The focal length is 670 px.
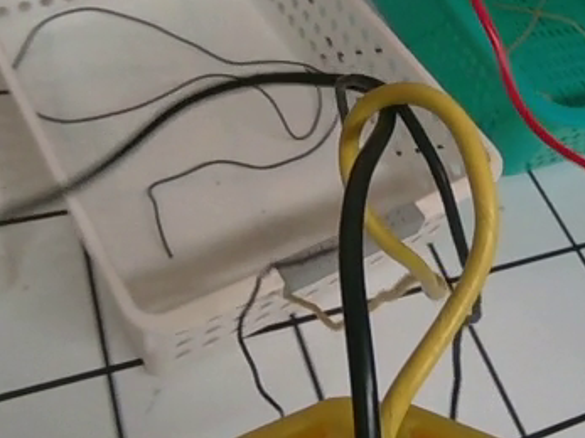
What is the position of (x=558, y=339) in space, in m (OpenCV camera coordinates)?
(0.160, 0.073, 0.391)

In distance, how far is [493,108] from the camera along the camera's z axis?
0.41 metres

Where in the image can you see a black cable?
[354, 273]

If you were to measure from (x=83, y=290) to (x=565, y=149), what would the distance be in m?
0.31

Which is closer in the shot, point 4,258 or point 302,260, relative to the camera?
point 302,260

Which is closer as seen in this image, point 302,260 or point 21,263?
point 302,260

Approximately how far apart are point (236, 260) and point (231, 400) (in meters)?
0.08

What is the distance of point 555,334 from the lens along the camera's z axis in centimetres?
39.3

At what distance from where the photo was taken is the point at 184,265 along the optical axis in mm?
383

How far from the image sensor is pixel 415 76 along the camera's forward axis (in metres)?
0.39

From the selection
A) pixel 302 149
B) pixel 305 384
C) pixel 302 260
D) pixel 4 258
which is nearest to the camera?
pixel 302 260

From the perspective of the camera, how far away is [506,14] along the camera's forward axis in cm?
55.7

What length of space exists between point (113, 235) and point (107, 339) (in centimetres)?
6.2

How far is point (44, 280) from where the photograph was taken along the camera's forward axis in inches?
14.56

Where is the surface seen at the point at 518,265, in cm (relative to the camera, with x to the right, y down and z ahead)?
(14.5, 3.0, 41.6)

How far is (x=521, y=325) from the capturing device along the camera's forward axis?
39.3cm

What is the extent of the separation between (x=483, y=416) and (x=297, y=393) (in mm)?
102

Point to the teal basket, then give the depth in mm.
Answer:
(425, 37), 466 mm

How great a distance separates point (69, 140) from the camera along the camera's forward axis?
16.52 inches

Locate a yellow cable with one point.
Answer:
(484, 223)
